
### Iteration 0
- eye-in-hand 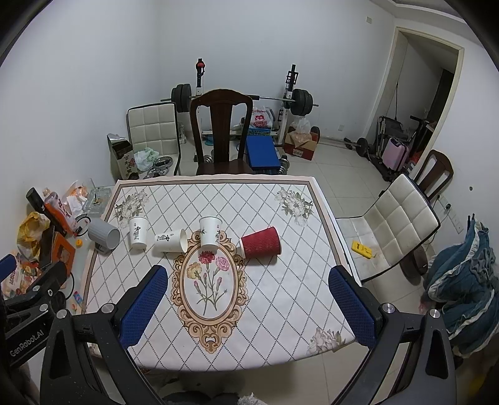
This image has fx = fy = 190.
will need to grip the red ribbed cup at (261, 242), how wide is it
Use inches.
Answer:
2.8 inches

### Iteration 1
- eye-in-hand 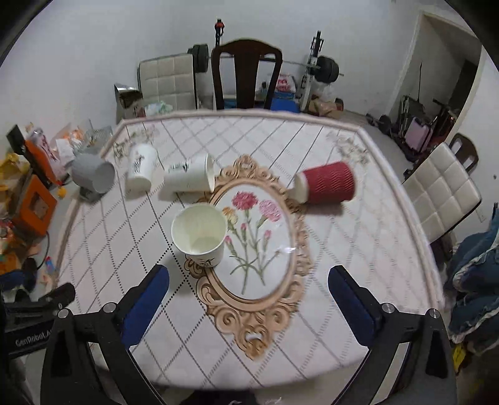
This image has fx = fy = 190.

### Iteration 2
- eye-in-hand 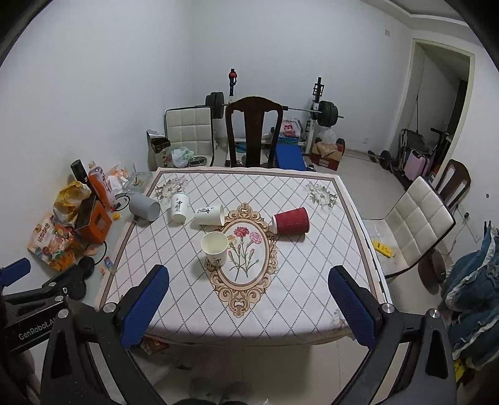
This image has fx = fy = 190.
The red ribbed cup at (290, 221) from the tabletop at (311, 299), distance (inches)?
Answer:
9.7 inches
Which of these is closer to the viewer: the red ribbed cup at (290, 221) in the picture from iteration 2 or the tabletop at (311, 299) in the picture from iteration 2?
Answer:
the tabletop
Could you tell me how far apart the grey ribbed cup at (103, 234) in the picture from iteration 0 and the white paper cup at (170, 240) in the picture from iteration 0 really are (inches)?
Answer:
9.3 inches
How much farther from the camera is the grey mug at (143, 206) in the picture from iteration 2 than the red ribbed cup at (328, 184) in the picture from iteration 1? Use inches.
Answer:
10.8 inches
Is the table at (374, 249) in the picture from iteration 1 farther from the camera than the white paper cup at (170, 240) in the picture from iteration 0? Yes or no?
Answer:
no
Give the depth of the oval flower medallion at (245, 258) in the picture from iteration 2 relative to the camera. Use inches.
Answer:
22.3 inches
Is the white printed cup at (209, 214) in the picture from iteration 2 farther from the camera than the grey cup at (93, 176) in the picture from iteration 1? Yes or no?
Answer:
yes
